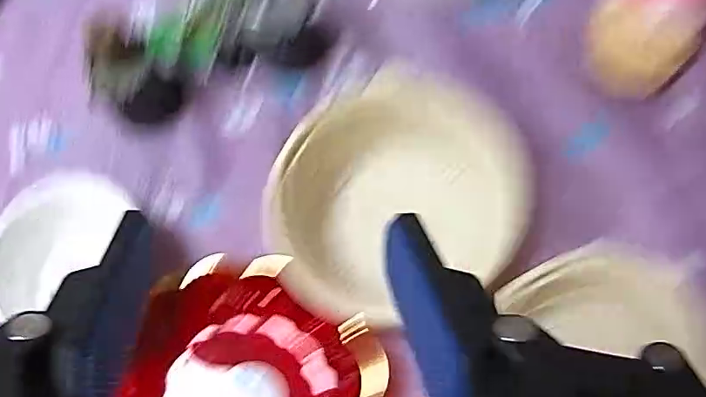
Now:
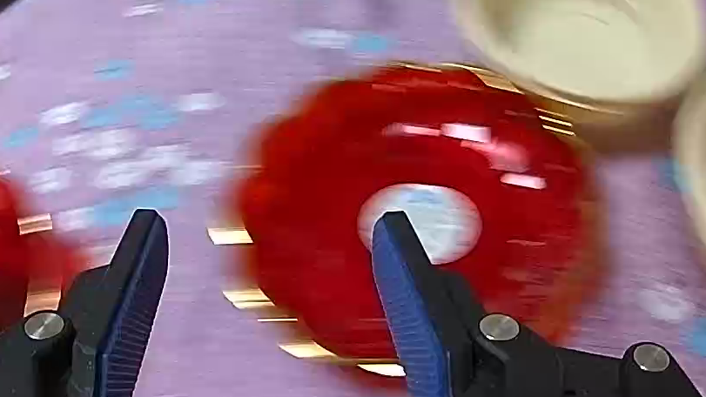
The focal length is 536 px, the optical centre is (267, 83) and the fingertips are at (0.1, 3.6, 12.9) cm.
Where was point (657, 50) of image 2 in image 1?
[468, 227]
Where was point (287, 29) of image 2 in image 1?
[134, 193]
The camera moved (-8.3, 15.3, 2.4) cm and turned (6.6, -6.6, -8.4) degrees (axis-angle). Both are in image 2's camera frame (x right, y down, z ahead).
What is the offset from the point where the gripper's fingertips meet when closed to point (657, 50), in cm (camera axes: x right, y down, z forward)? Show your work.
Same point in image 1: (468, 227)
Lens distortion: too large to triangulate
Depth by eye: about 23.7 cm
Right of the camera: about 21.5 cm
Down from the camera: about -1.8 cm
Offset = (right, down, depth) - fingertips = (21.5, -1.8, 23.7) - (0.1, 3.6, 12.9) = (21.4, -5.4, 10.8) cm
Would closing now pinch that exact spot? no
